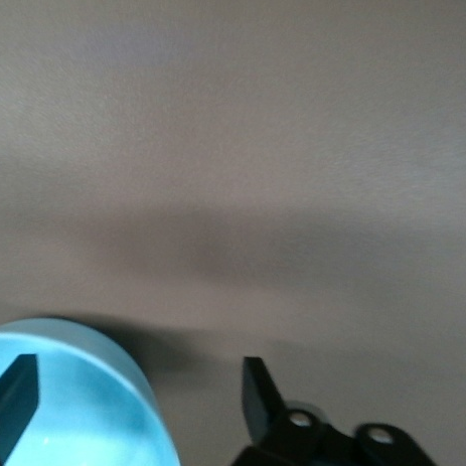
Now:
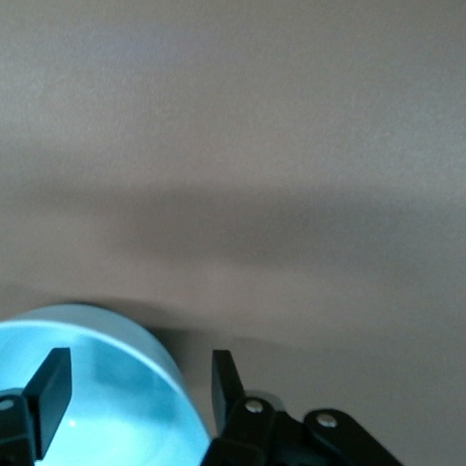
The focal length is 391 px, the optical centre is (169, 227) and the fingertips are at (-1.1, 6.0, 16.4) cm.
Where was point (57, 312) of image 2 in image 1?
[30, 325]
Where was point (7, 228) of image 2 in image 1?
out of view
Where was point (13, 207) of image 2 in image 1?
out of view
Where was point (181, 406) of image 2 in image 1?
[150, 417]
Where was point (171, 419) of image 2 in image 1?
[141, 431]
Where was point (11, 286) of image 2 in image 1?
out of view
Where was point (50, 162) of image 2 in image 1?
[30, 179]
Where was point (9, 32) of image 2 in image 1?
out of view
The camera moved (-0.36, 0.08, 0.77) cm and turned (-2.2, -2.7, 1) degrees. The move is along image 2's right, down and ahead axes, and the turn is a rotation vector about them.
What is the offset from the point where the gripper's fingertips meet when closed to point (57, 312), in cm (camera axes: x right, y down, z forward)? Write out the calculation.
In image 1: (30, 325)
Lens distortion: small
With the camera's turn undone = (30, 325) rotated by (2.2, 2.7, -1) degrees = (53, 310)
Disparity in x = 53 - 57 = -4 px, too small to triangulate
Estimated depth: about 14.5 cm
Right of the camera = (x - centre x) * depth / focal length = (57 - 169) * 14.5 / 391 = -4.2 cm
Down from the camera = (y - centre y) * depth / focal length = (312 - 227) * 14.5 / 391 = 3.2 cm
Offset = (right, down, depth) - fingertips = (-4.2, 3.2, 14.5) - (-1.1, 6.0, 16.4) = (-3.1, -2.8, -1.9) cm
Is that point where the fingertips would close? no
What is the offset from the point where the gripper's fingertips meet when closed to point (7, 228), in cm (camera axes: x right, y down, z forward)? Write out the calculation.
In image 1: out of view, so can't triangulate
Estimated depth: about 16.6 cm
Right of the camera = (x - centre x) * depth / focal length = (7 - 169) * 16.6 / 391 = -6.9 cm
Down from the camera = (y - centre y) * depth / focal length = (228 - 227) * 16.6 / 391 = 0.0 cm
Offset = (right, down, depth) - fingertips = (-6.9, 0.0, 16.6) - (-1.1, 6.0, 16.4) = (-5.8, -6.0, 0.2) cm
Is that point where the fingertips would close? no
